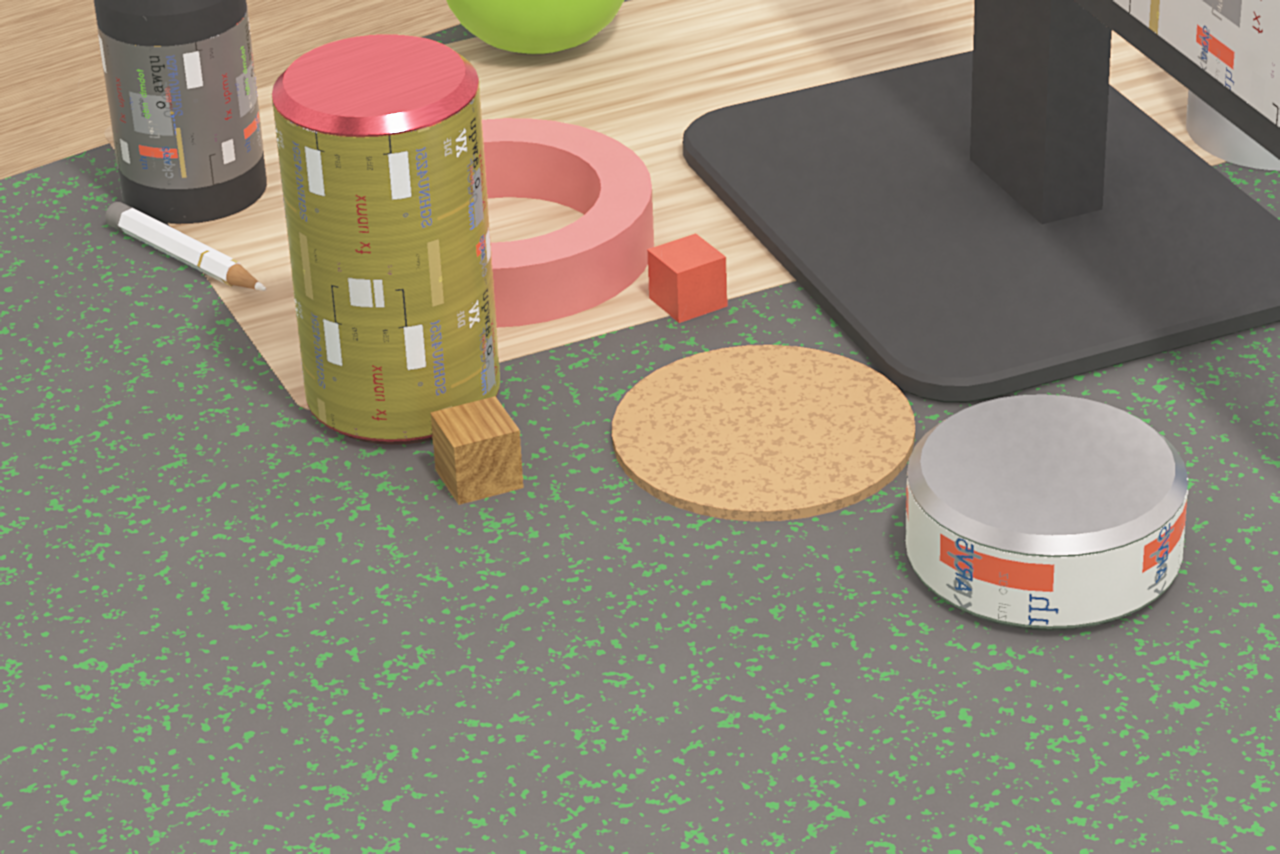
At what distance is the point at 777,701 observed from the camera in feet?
2.96

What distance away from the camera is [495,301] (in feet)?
3.53

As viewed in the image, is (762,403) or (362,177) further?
(762,403)

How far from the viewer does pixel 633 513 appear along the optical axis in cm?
98.4

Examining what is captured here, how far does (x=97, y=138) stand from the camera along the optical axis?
8.475 ft

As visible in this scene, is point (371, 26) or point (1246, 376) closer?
point (1246, 376)

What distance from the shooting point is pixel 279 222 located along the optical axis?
1.15 m

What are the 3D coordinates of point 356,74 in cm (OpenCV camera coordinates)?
(-9.0, -11.2, 97.9)

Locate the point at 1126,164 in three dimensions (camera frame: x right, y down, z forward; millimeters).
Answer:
(181, -98, 1145)

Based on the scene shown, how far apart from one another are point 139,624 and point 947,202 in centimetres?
35.2

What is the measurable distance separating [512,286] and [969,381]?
0.17 meters

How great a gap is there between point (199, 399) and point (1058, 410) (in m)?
0.29

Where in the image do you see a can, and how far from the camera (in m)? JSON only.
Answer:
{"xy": [1046, 512], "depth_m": 0.916}

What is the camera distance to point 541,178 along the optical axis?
45.38 inches

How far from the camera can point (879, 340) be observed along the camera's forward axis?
1.05m

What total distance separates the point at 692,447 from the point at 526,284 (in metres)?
0.10

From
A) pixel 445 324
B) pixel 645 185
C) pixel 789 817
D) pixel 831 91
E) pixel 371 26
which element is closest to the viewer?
pixel 789 817

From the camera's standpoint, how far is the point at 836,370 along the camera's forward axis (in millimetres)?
1044
